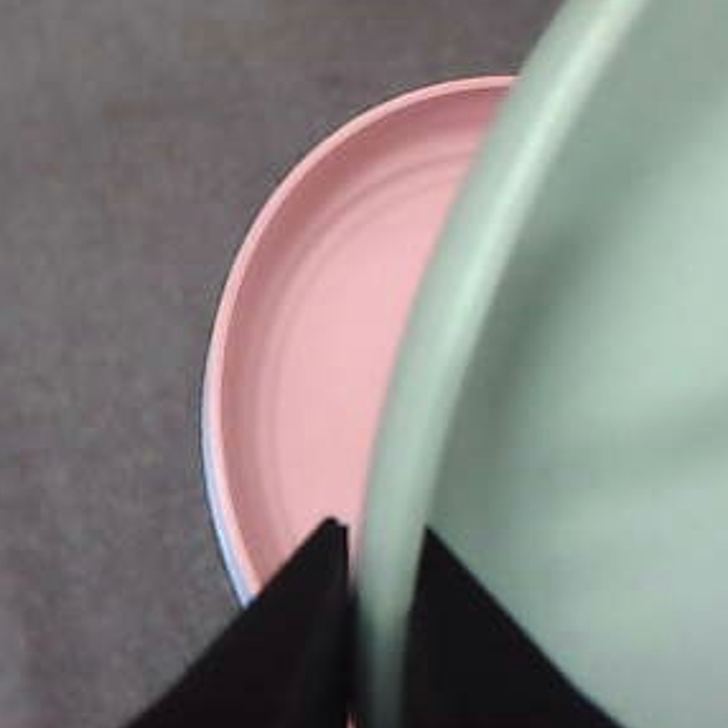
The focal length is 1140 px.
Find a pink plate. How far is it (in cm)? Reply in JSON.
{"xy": [337, 245], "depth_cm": 31.3}
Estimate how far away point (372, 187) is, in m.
0.316
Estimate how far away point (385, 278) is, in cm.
31.7
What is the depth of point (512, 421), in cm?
12.4
